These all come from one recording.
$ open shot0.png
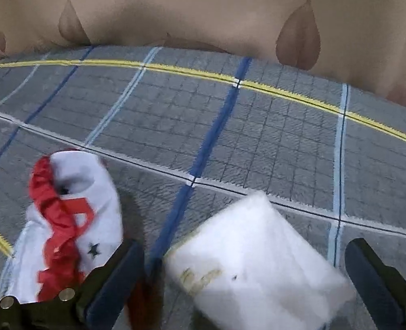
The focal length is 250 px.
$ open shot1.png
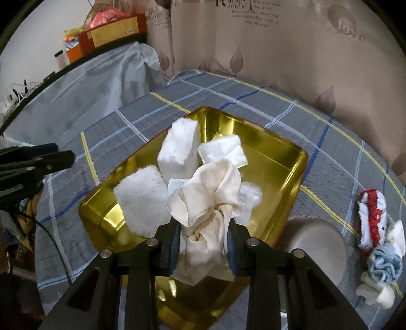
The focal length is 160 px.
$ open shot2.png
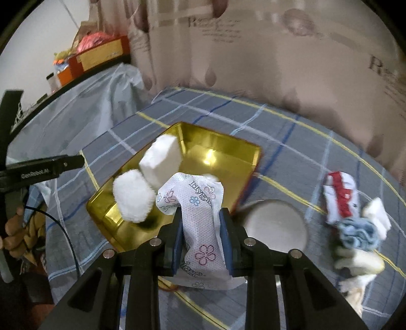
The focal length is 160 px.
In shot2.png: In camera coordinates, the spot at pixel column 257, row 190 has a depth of 0.237 m.
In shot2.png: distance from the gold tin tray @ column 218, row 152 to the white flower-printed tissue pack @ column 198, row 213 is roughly 0.204 m
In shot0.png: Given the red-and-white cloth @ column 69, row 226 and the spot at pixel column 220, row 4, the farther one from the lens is the spot at pixel column 220, row 4.
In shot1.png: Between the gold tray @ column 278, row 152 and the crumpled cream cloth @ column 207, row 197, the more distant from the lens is the gold tray.
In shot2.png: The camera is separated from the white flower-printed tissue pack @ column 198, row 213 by 0.101 m.
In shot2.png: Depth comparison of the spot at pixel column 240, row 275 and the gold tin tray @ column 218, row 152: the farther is the gold tin tray @ column 218, row 152.
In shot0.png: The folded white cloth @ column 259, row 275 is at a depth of 0.097 m.
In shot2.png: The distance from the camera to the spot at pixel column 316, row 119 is 0.315 m.
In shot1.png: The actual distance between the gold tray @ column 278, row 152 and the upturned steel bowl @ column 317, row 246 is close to 0.135 m.
